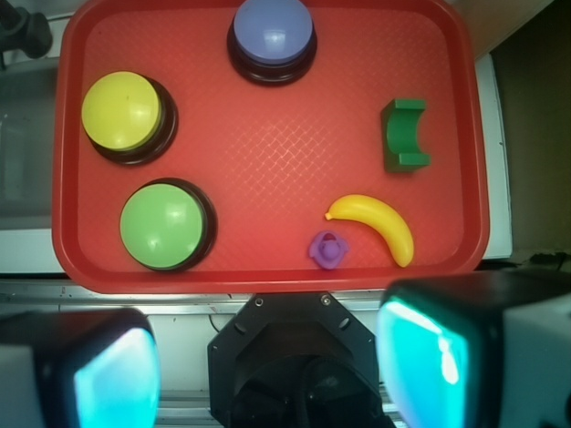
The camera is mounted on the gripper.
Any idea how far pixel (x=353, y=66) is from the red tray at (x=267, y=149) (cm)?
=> 12.2 centimeters
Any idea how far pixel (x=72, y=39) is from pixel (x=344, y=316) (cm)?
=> 37.4 centimeters
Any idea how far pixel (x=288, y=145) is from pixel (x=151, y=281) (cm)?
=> 18.0 centimeters
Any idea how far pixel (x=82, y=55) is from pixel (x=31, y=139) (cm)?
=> 11.1 centimeters
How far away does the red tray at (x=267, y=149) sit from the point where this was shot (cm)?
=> 28.9 centimeters
